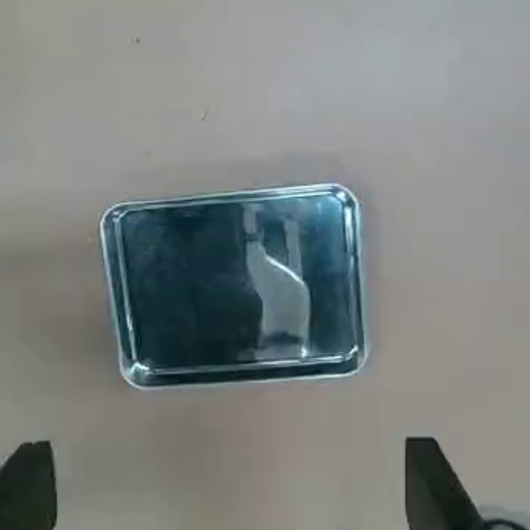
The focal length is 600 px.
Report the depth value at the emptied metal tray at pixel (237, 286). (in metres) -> 0.628 m
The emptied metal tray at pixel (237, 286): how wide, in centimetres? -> 26.7 cm
